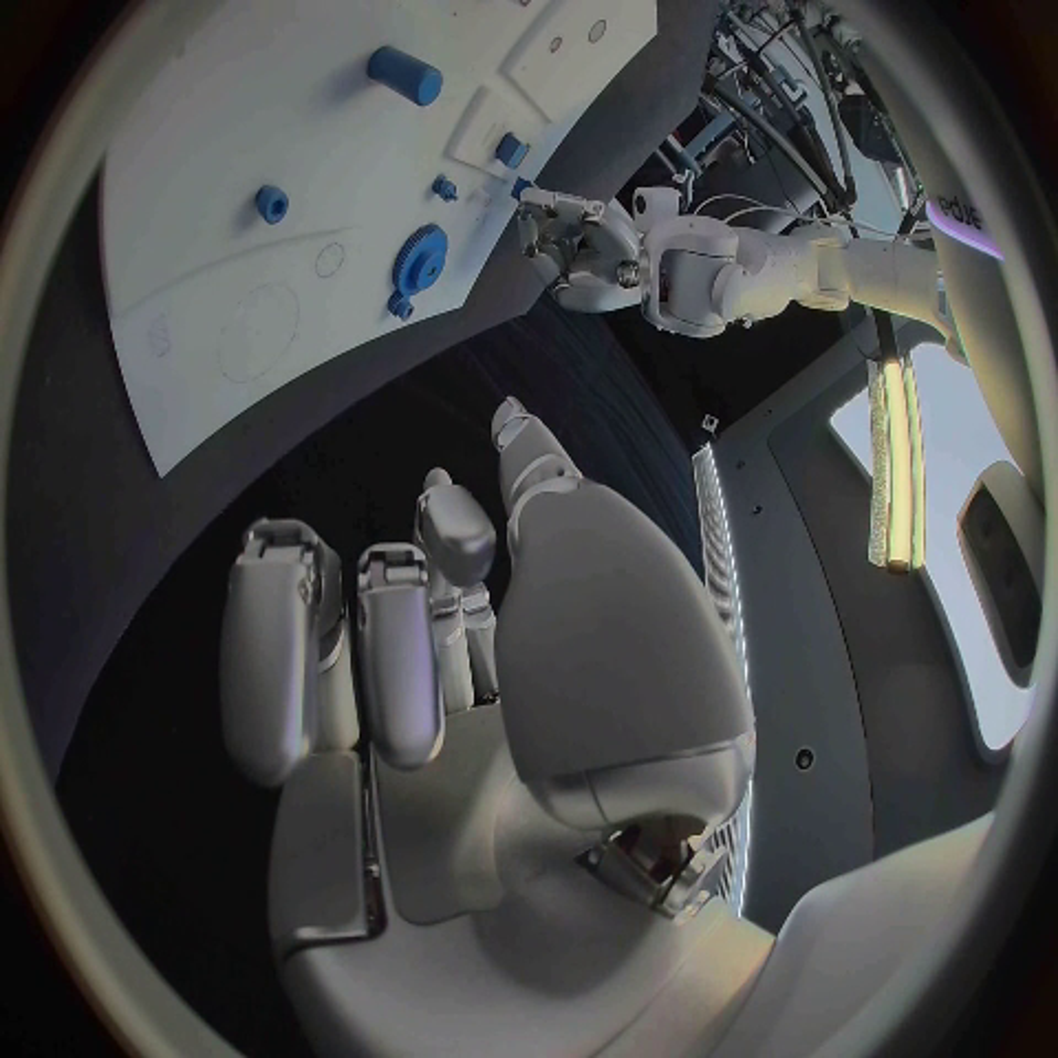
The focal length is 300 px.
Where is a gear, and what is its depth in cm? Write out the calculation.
Location: (419, 261)
Endpoints: (404, 294), (438, 227)
Apparent span = sqrt((438 - 404)^2 + (294 - 227)^2) = 75 px
Real span ≈ 5.8 cm
Distance from the camera = focal length * real span / apparent span = 300 * 5.8 / 75 = 23.2 cm
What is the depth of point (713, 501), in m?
2.007
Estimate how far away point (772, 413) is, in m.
1.903
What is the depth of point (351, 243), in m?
0.152
